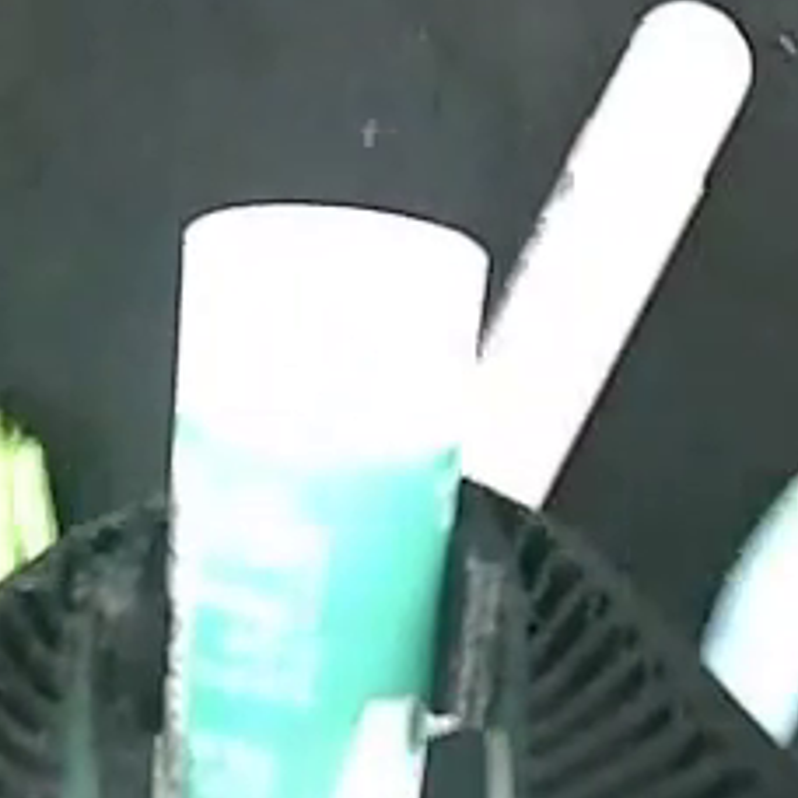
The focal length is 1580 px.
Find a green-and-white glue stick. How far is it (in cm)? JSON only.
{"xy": [330, 320], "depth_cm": 11.6}
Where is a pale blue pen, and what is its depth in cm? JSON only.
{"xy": [775, 635], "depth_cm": 18.4}
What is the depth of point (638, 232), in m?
0.175
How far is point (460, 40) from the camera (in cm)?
17.0
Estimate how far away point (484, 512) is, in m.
0.131
